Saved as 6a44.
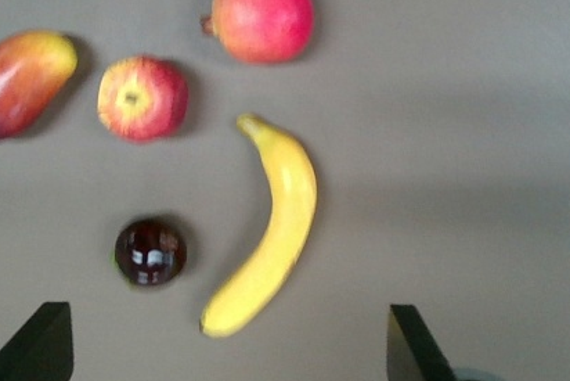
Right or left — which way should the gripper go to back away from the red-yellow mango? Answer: Right
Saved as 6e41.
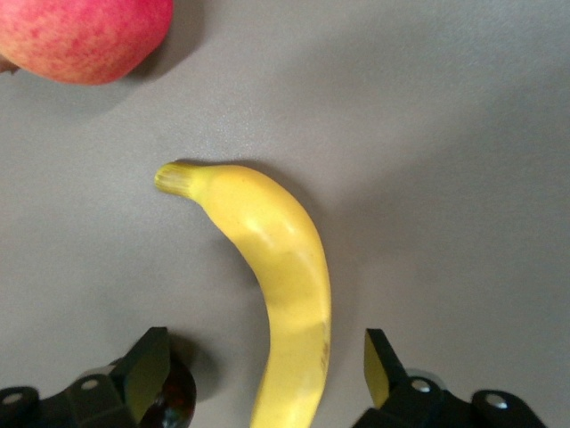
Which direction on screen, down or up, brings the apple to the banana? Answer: Down
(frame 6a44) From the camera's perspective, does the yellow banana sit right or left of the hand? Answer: Right
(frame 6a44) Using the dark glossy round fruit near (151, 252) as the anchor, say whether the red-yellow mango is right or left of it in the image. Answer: Left
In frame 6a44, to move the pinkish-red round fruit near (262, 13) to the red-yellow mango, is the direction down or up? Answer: Down
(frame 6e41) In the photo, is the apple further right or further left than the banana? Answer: Left
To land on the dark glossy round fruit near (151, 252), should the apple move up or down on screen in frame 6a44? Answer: Down
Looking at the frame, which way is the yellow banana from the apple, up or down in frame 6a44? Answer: Down
